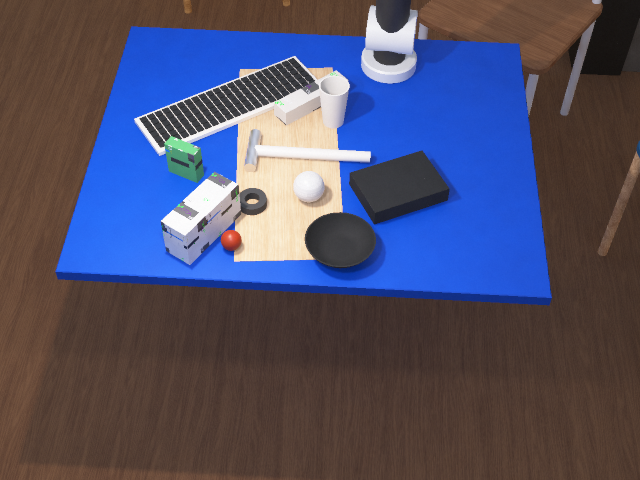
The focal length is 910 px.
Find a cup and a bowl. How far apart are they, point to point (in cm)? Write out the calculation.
Cup: pixel (333, 100), depth ≈ 202.8 cm
Bowl: pixel (340, 240), depth ≈ 188.5 cm
Offset in the image plane ≈ 31.1 cm
Depth offset = 202.8 − 188.5 = 14.3 cm
Straight-line distance = √(offset in the image plane² + depth offset²) = √(31.1² + 14.3²) = 34.2 cm
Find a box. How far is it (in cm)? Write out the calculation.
Position in the image: (184, 159)
Opposite edges: (165, 151), (202, 166)
Size in pixels = √((202 − 165)² + (166 − 151)²) = 40 px
Real size ≈ 8.6 cm
Depth = focal length × real size ÷ size in pixels = 910 × 8.6 ÷ 40 = 195.7 cm
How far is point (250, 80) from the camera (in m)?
2.189
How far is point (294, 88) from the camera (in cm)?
216.7
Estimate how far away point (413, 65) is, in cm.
220.4
